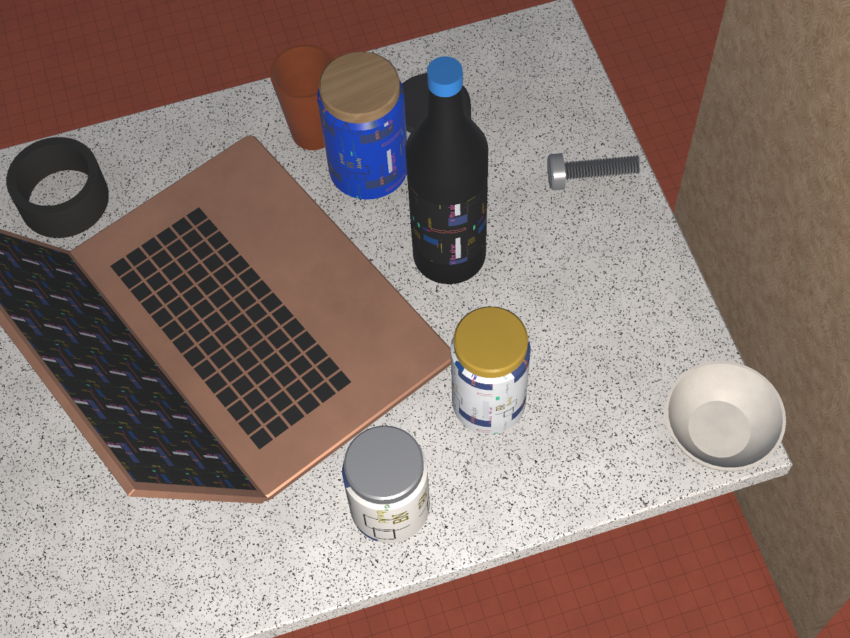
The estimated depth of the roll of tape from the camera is 5 ft.
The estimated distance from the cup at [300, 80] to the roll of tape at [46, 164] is 1 ft.
